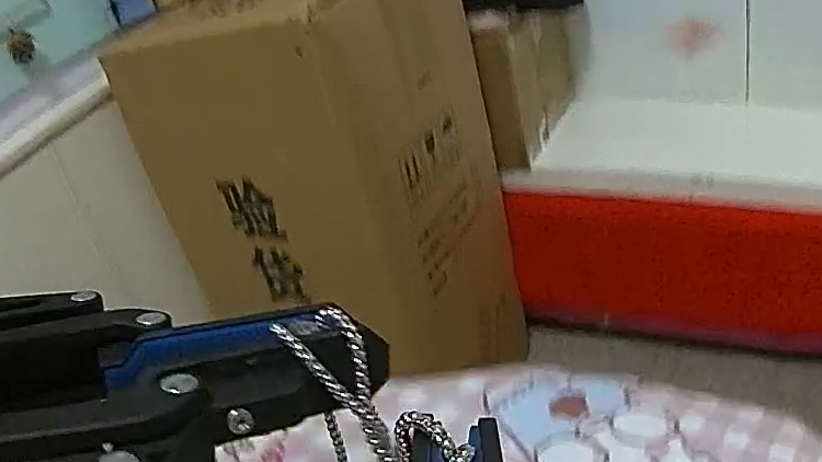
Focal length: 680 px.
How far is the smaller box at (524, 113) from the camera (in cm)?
117.3
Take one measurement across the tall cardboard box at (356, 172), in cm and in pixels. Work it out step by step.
Physical size ≈ 52.2 cm
Edge pixels: (166, 212), (489, 145)
Apparent size = √((489 - 166)² + (212 - 145)²) = 330 px
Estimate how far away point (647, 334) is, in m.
1.300
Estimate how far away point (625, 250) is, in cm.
112.6
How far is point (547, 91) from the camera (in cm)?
122.0
